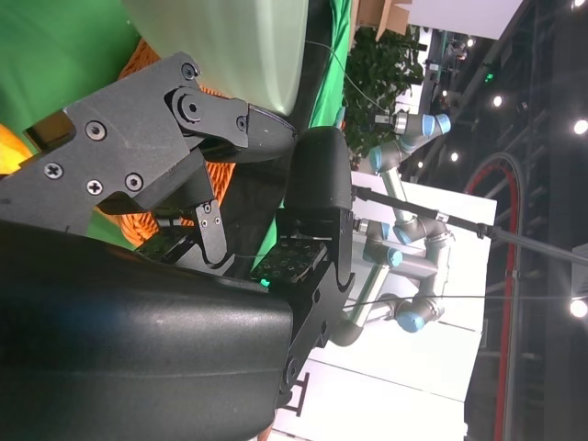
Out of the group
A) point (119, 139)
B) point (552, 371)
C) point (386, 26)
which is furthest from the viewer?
point (552, 371)

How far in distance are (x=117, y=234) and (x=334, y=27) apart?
97.0 centimetres

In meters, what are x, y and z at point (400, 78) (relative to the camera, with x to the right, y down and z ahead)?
(1.136, -1.585, 3.998)

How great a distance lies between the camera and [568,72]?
341.6 cm

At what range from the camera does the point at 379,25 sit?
6.963 ft

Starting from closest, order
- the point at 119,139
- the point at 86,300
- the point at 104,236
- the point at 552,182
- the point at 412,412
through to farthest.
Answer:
the point at 86,300
the point at 119,139
the point at 104,236
the point at 412,412
the point at 552,182

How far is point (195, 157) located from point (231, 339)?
0.204 ft

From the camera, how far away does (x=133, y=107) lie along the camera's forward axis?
9.6 centimetres

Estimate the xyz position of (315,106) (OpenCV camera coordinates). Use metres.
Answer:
(0.048, -0.325, 1.023)

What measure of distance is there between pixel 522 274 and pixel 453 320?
6.524ft

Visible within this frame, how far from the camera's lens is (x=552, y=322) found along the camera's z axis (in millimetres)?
2759

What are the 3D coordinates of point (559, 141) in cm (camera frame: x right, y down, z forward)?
(249.3, -75.1, 337.8)

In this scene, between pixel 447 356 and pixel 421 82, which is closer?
pixel 447 356

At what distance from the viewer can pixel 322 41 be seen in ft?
3.513

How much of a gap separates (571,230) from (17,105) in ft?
12.364

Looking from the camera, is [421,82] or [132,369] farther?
[421,82]

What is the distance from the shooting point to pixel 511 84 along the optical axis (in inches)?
168.97

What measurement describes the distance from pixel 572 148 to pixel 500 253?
1239 mm

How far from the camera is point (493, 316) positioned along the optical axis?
3647mm

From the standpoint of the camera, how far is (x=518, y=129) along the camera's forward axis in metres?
4.197

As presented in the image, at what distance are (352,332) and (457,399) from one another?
0.798m

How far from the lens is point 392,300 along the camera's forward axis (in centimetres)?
163.1

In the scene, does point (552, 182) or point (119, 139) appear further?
point (552, 182)
